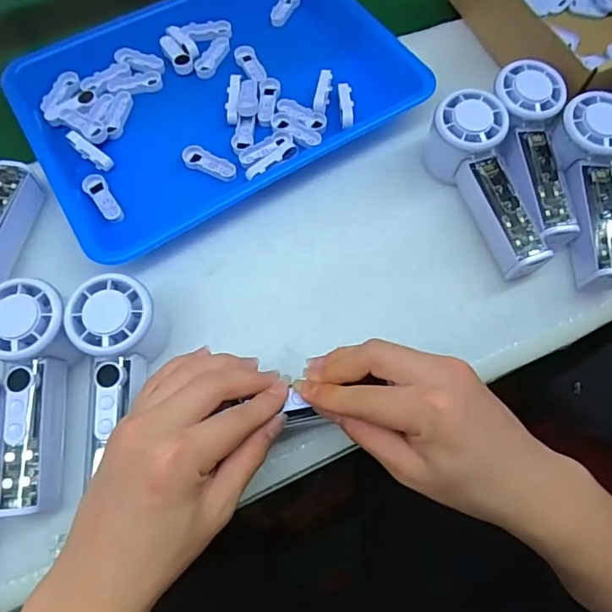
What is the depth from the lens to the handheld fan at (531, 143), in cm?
39.7
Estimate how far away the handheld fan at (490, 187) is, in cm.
38.9
